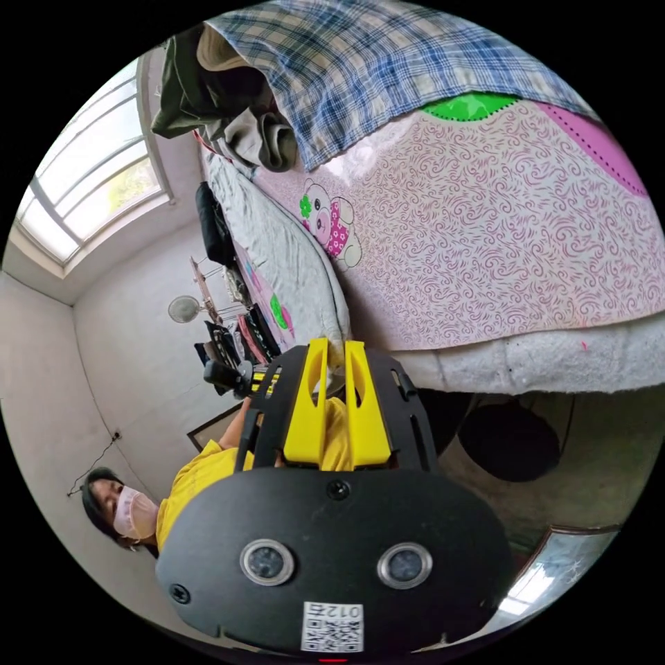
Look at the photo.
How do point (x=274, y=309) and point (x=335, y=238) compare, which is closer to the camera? Point (x=335, y=238)
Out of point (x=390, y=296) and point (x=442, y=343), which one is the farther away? Point (x=390, y=296)
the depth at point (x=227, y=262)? About 129.3 centimeters
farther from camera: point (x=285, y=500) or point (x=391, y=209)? Point (x=391, y=209)
